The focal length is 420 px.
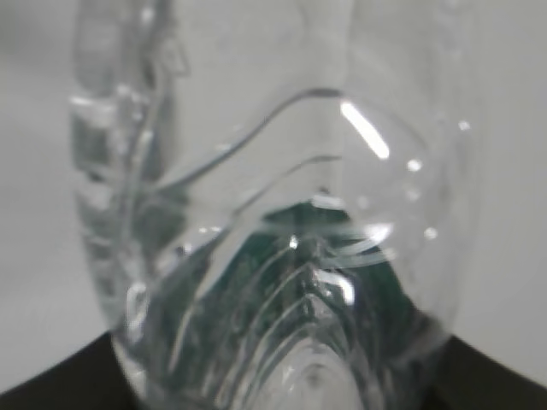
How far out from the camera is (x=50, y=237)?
277 mm

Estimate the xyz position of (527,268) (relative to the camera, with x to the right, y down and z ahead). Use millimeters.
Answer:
(215, 67, 361)

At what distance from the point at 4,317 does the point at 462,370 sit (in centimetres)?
28.1

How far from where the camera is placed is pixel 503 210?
14.43 inches

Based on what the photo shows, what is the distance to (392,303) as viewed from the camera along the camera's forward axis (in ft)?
0.307

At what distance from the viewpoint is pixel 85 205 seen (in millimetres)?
290

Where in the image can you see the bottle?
[282, 255]

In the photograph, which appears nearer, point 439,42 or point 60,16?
point 60,16

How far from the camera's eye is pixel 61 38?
0.821 ft

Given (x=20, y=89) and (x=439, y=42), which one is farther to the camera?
(x=439, y=42)

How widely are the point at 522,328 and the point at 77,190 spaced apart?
0.371 metres

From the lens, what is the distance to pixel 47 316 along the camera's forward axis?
11.42 inches

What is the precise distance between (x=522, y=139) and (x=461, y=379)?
35.8cm

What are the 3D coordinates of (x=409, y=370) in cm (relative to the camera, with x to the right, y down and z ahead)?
(2.2, 3.0, 7.1)

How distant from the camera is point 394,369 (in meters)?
0.078

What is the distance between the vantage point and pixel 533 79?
0.363 metres

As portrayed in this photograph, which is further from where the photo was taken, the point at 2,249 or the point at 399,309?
the point at 2,249

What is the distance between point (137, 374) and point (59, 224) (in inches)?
9.55
